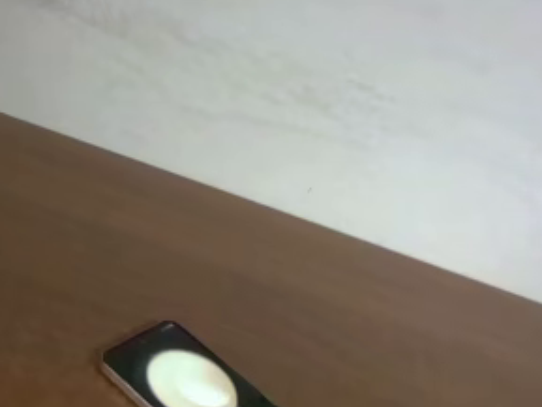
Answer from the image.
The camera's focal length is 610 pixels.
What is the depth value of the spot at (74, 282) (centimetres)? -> 40.3 cm
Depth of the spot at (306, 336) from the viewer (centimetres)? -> 46.7 cm
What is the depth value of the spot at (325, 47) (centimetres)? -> 59.0 cm
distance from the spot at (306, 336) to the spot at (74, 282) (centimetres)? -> 17.9 cm
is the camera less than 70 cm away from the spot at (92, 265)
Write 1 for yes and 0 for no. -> 1
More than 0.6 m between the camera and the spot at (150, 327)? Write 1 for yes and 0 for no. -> 0
